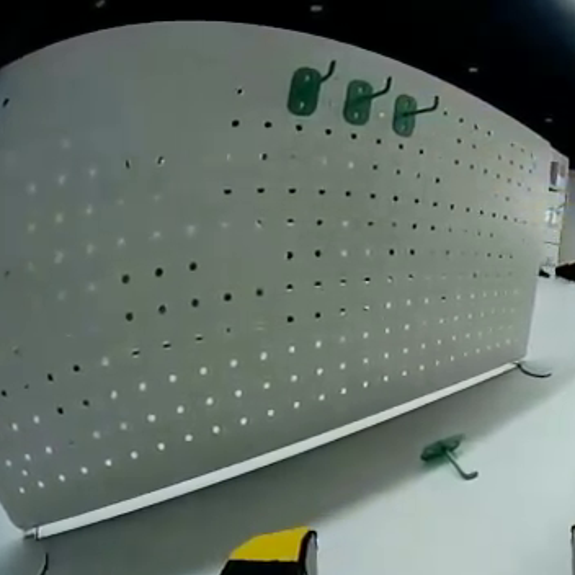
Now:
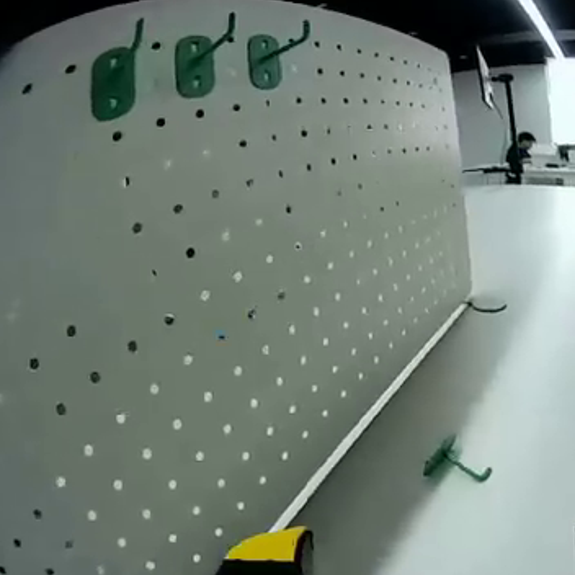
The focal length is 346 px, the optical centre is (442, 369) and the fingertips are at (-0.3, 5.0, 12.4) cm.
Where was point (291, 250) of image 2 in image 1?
[385, 256]
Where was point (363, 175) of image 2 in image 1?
[456, 222]
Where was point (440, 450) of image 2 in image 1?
[440, 444]
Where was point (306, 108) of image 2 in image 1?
[425, 158]
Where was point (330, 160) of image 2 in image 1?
[433, 203]
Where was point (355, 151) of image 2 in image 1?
[454, 202]
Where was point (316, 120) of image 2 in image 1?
[430, 169]
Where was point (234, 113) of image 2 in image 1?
[376, 144]
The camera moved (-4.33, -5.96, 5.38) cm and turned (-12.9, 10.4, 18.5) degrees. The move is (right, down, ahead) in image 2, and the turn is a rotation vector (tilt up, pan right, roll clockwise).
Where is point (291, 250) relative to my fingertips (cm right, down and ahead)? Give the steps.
Same point in image 1: (385, 256)
Lens distortion: too large to triangulate
Depth ≈ 20.5 cm
Right of the camera ≈ -10.0 cm
Down from the camera ≈ -7.9 cm
Offset = (right, down, depth) − fingertips = (-10.0, -7.9, 20.5) − (-0.3, 5.0, 12.4) = (-9.7, -12.9, 8.1) cm
Would closing now pinch that exact spot? no
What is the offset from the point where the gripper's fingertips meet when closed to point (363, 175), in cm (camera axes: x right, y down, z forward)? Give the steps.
Same point in image 1: (456, 222)
Lens distortion: too large to triangulate
Depth ≈ 24.9 cm
Right of the camera ≈ -6.5 cm
Down from the camera ≈ -16.0 cm
Offset = (right, down, depth) − fingertips = (-6.5, -16.0, 24.9) − (-0.3, 5.0, 12.4) = (-6.2, -21.0, 12.5) cm
Would closing now pinch that exact spot? no
